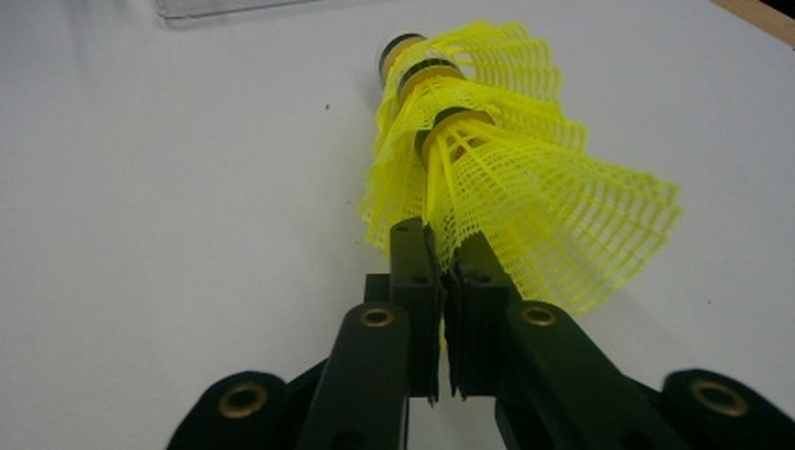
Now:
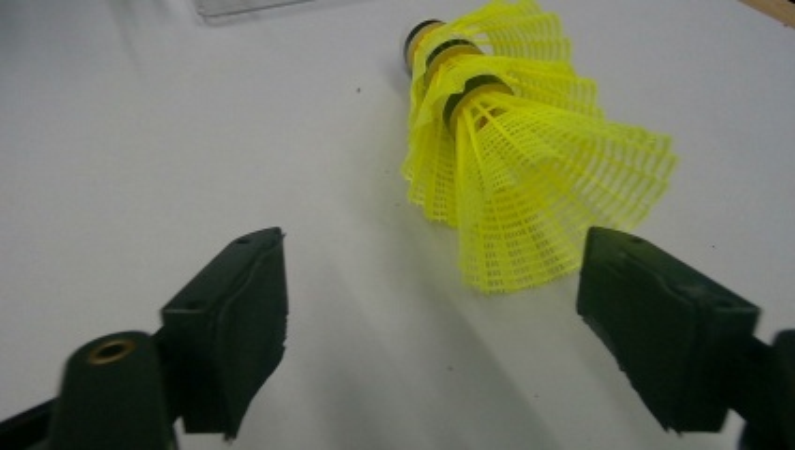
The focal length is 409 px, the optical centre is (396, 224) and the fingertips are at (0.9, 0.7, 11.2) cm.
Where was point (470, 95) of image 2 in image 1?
[446, 121]
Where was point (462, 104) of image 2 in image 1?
[436, 130]
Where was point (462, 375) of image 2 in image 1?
out of view
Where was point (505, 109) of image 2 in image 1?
[485, 140]
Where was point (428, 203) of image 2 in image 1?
[389, 244]
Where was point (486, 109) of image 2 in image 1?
[464, 139]
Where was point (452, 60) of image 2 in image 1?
[430, 82]
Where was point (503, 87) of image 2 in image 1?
[484, 115]
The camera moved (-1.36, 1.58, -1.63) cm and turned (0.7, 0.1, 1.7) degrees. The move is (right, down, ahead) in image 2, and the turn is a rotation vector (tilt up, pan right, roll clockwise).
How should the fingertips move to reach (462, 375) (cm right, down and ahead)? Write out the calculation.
Match in image 1: out of view, so can't triangulate
Depth by eye ≈ 12.0 cm
Right of the camera = (x − centre x) × depth ÷ focal length = (462 − 396) × 12.0 ÷ 409 = 1.9 cm
Down from the camera = (y − centre y) × depth ÷ focal length = (375 − 224) × 12.0 ÷ 409 = 4.4 cm
Offset = (right, down, depth) − fingertips = (1.9, 4.4, 12.0) − (0.9, 0.7, 11.2) = (1.0, 3.7, 0.8) cm
Is that point where the fingertips would close? no
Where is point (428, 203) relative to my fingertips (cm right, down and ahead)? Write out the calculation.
Match in image 1: (389, 244)
Lens distortion: small
Without the rotation = (389, 244) rotated by (-0.7, -0.1, -1.7) degrees = (389, 249)
Parallax in y = 249 − 203 = 46 px
Pixels from centre = 249 − 224 = 25 px
Depth = (focal length × move down − pixels from centre × move ahead) ÷ parallax = (409 × 1.58 − 25 × (-1.63)) ÷ 46 = (646.22 − (-40.75)) ÷ 46 = 686.97 ÷ 46 = 14.9 cm
Right of the camera = (x − centre x) × depth ÷ focal length = (428 − 396) × 14.9 ÷ 409 = 1.2 cm
Down from the camera = (y − centre y) × depth ÷ focal length = (203 − 224) × 14.9 ÷ 409 = -0.8 cm
Offset = (right, down, depth) − fingertips = (1.2, -0.8, 14.9) − (0.9, 0.7, 11.2) = (0.3, -1.5, 3.7) cm
Is that point where the fingertips would close? no
